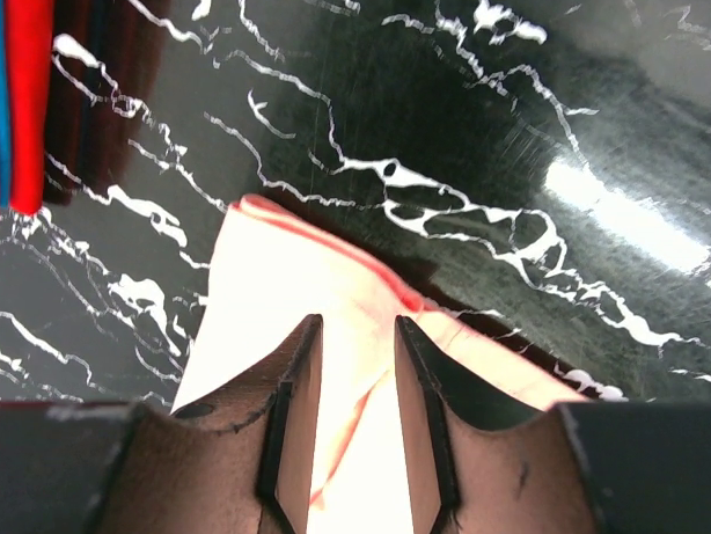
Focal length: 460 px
Is pixel <709, 137> more than 3 in from where the picture was taken?
(1) No (2) Yes
(2) Yes
From where this photo was taken, how far away is pixel <550, 359>?
(1) 7.9 in (2) 15.6 in (3) 31.1 in (4) 61.8 in
(1) 7.9 in
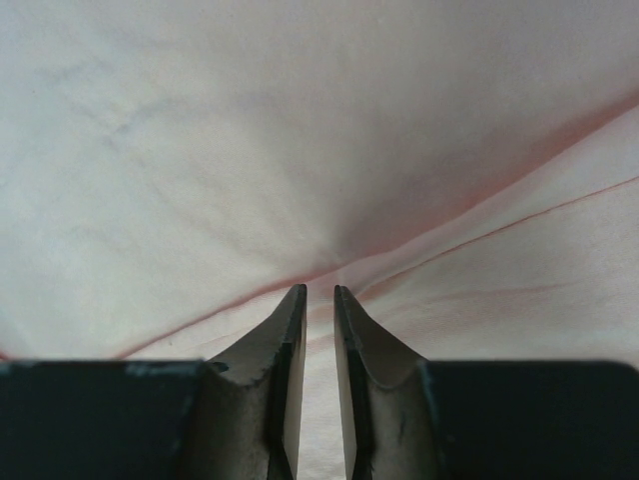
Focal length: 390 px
Is pixel <23, 357> more than 30 in from where the picture was taken?
(1) Yes (2) No
(2) No
From where this photo was taken, how far away is pixel <458, 246>?
(1) 5.5 in (2) 8.4 in
(1) 5.5 in
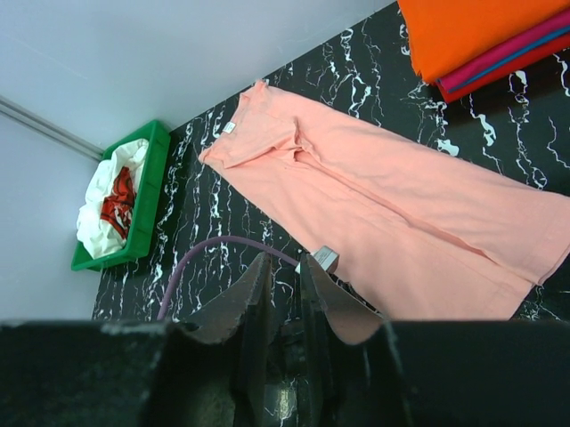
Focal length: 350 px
Is pixel <387, 139> more than 13 in from where the picture was taken?
(1) No (2) Yes
(2) Yes
From where this photo was taken, how far away is pixel <126, 150>?
(1) 61.4 in (2) 11.7 in (3) 20.4 in (4) 35.4 in
(4) 35.4 in
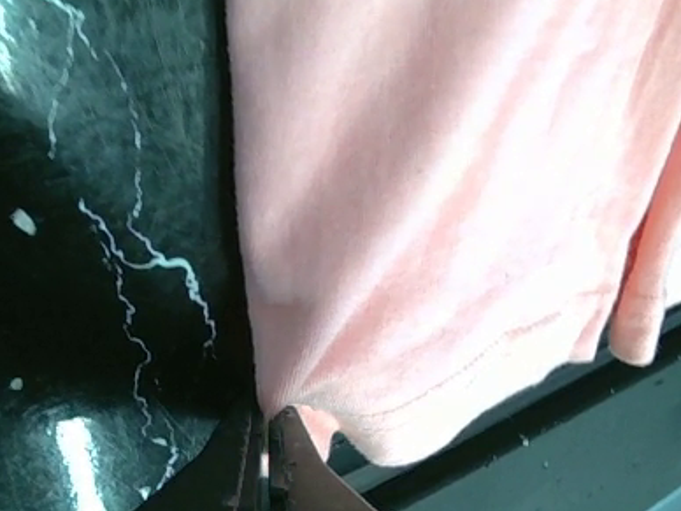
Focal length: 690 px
Is pixel <176, 450> more than 2 in from where the picture was taken?
(1) No (2) Yes
(2) Yes
From where this photo was taken, how far away is pixel <601, 21>?
(1) 12.2 in (2) 3.1 in (3) 6.1 in (4) 24.3 in
(3) 6.1 in
